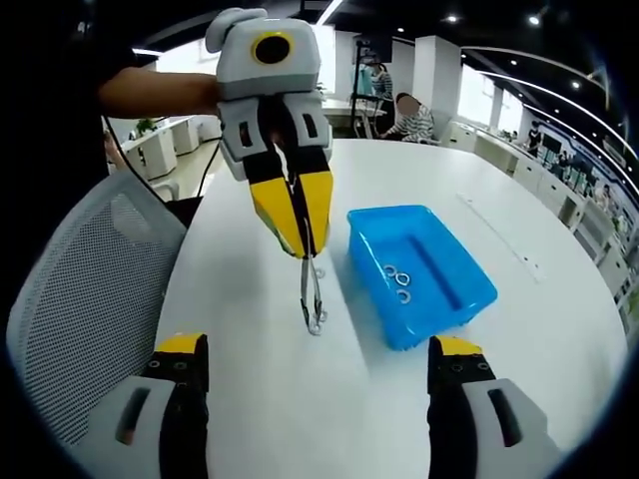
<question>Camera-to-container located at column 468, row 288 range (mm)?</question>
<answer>193</answer>
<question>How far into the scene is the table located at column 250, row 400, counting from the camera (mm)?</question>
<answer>135</answer>
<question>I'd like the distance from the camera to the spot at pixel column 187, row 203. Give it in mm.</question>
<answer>762</answer>
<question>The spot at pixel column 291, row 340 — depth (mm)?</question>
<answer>183</answer>
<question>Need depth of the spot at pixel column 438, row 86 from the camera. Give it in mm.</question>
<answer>2632</answer>
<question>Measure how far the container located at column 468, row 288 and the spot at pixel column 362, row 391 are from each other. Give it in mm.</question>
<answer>159</answer>
